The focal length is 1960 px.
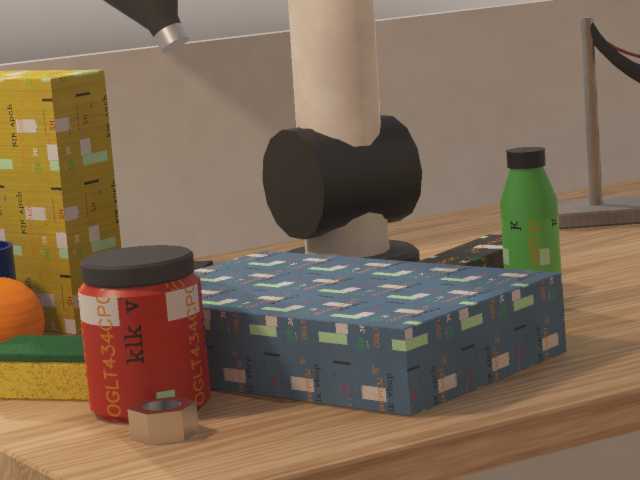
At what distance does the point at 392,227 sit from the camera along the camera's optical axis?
6.487 ft

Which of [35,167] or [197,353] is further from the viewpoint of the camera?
[35,167]

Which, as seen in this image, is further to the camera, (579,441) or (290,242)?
(290,242)

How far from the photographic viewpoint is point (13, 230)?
1604 mm

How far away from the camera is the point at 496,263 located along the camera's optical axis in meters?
1.606

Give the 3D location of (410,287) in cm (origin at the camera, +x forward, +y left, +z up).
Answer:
(137.5, -6.4, -3.3)

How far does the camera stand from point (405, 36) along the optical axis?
2206 mm

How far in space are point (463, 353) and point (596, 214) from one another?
621mm

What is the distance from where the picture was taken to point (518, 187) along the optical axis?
151.0 centimetres

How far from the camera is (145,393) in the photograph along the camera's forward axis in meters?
1.289

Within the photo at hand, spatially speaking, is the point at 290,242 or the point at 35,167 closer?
the point at 35,167

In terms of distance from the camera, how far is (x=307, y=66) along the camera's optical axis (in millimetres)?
1605

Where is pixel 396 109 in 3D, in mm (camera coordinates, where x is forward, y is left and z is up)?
(2210, -86, 147)

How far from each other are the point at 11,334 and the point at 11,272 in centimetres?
10.1

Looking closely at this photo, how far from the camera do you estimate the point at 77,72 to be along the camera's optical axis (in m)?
1.584

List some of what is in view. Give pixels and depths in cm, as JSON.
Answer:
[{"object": "bottle", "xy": [529, 214], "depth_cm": 150.6}, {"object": "jar", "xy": [142, 328], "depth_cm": 128.1}]

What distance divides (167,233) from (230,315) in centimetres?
74.2

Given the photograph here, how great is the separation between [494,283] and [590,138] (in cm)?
57.8
